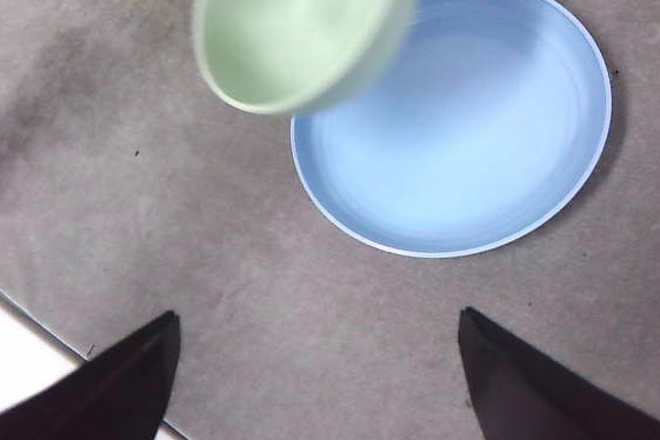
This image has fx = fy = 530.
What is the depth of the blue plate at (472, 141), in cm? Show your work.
Physical span ≈ 19.4 cm
Edges: (356, 238), (570, 13)
Apparent span = √((570 − 356)² + (238 − 13)²) = 311 px
Depth = focal length × physical span / apparent span = 530 × 19.4 / 311 = 33.1 cm
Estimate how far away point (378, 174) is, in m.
0.361
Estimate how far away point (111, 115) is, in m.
0.463
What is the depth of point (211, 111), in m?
0.431
